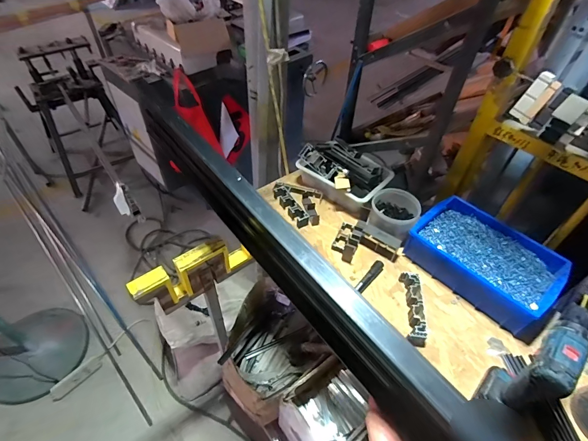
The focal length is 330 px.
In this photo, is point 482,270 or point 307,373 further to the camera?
point 307,373

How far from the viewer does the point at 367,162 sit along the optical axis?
98.6 cm

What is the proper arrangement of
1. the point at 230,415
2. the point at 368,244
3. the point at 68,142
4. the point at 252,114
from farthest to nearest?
1. the point at 68,142
2. the point at 230,415
3. the point at 252,114
4. the point at 368,244

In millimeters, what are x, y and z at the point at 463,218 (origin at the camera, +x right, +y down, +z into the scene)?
(426, -6, 839)

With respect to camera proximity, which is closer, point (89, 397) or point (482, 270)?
point (482, 270)

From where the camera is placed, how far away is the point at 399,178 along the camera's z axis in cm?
112.9

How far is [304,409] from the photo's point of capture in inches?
44.04

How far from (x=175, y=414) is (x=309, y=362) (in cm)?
71.2

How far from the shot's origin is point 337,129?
1.033m

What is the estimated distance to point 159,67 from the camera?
1.566 m

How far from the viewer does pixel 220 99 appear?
5.460ft

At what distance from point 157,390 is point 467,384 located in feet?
4.410

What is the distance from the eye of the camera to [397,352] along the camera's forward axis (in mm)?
409

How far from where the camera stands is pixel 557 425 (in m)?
0.571

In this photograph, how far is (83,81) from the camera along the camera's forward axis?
87.06 inches

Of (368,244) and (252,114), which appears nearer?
(368,244)

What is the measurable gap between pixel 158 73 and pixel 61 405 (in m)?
1.551

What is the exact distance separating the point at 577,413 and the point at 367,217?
556 mm

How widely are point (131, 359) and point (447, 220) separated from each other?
1512mm

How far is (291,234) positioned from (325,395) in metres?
0.847

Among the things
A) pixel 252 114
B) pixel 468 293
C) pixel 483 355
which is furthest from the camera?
pixel 252 114

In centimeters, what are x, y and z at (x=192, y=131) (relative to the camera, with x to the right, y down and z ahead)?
(-20.9, -18.3, 68.7)

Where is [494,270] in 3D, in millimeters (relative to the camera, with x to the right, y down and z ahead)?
(447, 111, 744)
